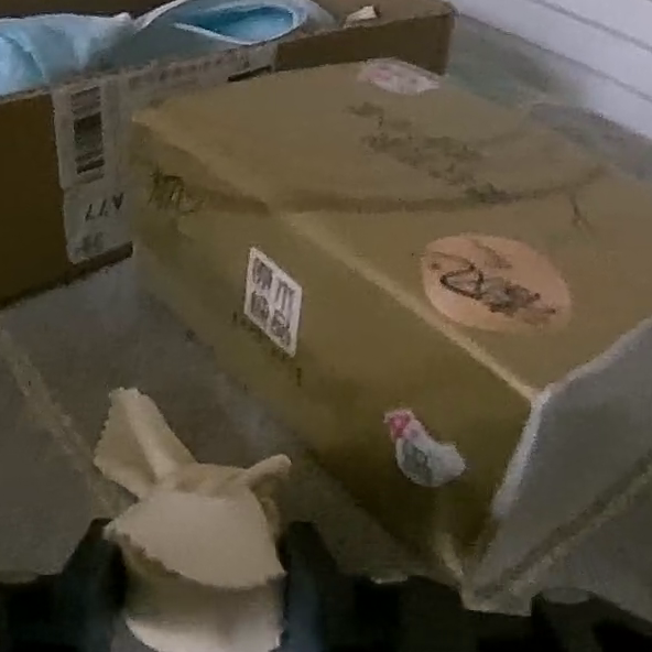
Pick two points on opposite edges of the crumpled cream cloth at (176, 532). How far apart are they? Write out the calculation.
True size ≈ 2.7 cm
Opposite edges: (105, 530), (278, 537)
Size in the image = √((278 - 105)² + (537 - 530)²) = 173 px
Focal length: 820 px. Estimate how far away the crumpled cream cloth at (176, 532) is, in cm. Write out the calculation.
Distance from the camera = focal length × true size / size in the image = 820 × 2.7 / 173 = 12.8 cm
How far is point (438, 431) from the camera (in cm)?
14.5
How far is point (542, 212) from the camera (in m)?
0.166
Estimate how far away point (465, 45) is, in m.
0.441
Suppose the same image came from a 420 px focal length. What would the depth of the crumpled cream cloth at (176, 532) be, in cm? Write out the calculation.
Distance from the camera = focal length × true size / size in the image = 420 × 2.7 / 173 = 6.6 cm
